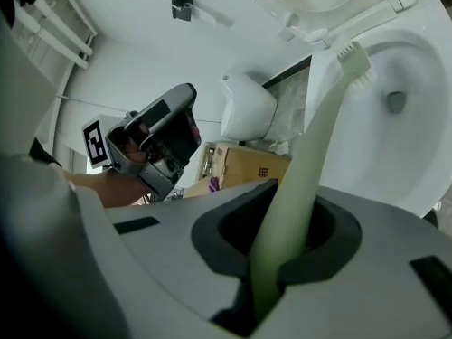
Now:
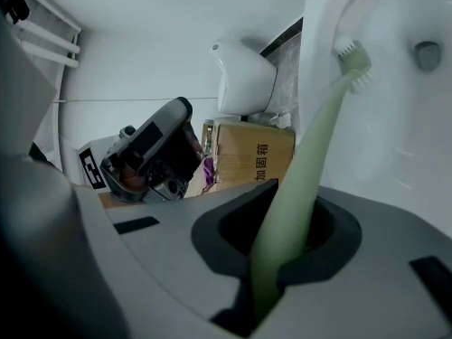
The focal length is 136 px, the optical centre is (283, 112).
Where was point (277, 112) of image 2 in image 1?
[276, 140]
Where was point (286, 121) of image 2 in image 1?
[284, 148]
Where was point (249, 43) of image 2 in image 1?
[253, 76]
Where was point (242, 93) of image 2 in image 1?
[245, 121]
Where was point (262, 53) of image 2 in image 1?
[264, 85]
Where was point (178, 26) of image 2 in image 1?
[192, 52]
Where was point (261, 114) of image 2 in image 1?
[260, 140]
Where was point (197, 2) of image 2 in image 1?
[215, 36]
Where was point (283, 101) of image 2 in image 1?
[282, 131]
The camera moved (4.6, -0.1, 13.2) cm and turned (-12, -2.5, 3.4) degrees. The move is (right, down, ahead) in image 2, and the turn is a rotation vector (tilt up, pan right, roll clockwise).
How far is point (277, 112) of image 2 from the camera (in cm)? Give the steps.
Same point in image 1: (276, 140)
Lens distortion: small
Without the rotation = (276, 140) rotated by (12, 2.5, -3.4) degrees = (283, 111)
Disparity in x = 283 - 277 = 6 px, too small to triangulate
Depth by eye ~ 114.0 cm
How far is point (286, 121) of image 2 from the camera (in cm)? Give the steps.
Same point in image 1: (284, 148)
Lens distortion: small
Without the rotation = (284, 148) rotated by (12, 2.5, -3.4) degrees = (291, 118)
Disparity in x = 291 - 286 = 5 px, too small to triangulate
Depth by eye ~ 99.4 cm
